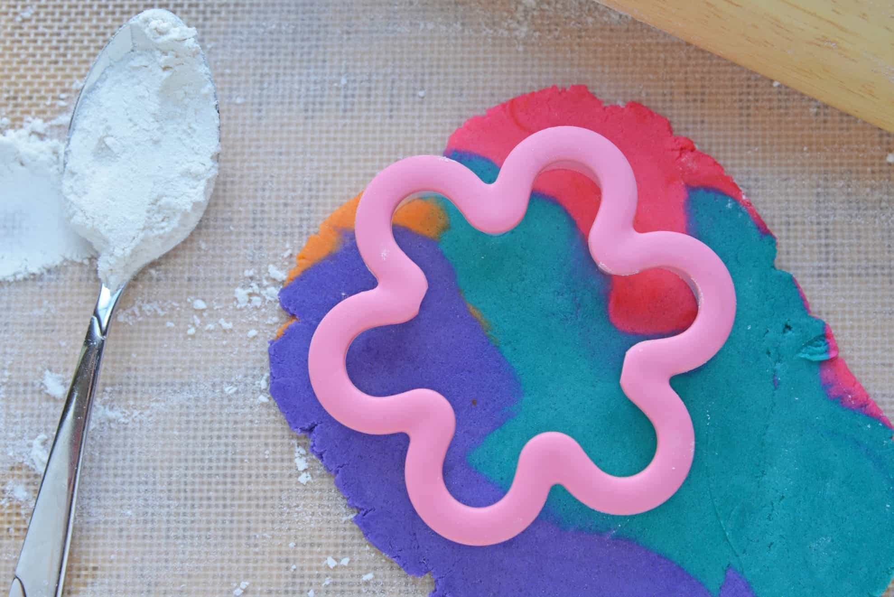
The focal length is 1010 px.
The distance from the camera to the pink cookie cutter located at 436,408 is 0.210 m.
The real-world distance between the pink cookie cutter located at 436,408 and the surface at 19,374 is approximately 0.094 m.
From where the picture was taken, the surface at 0,175 is about 0.225 m away.
The distance from the camera to the surface at 177,254 is 0.226 m.
Measured from the camera, the surface at 854,144 is 0.227 m away.
The surface at 19,374 has a depth from the camera of 0.224 m.
